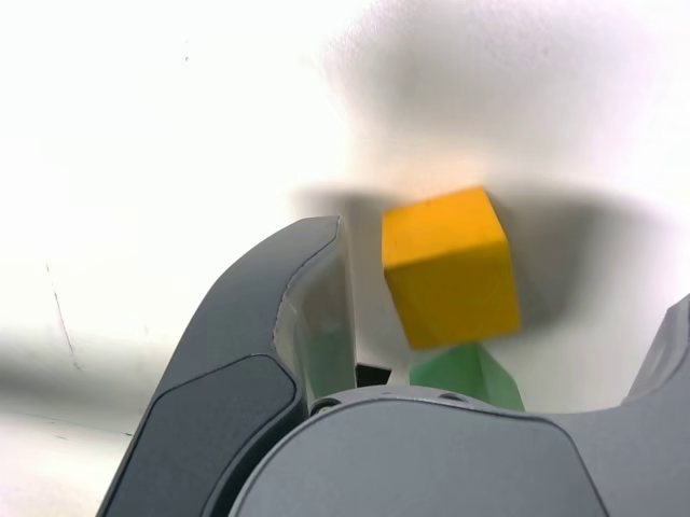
farther one between the spot at (60, 499) and the spot at (431, 43): the spot at (60, 499)
the spot at (409, 381) vs the spot at (444, 263) depth delta: 94 mm
depth of the yellow cube located at (450, 266): 130 mm
nearest to cam (the spot at (160, 252)|the spot at (242, 148)): the spot at (242, 148)
line length the spot at (409, 381) to the yellow cube located at (450, 266): 114 mm
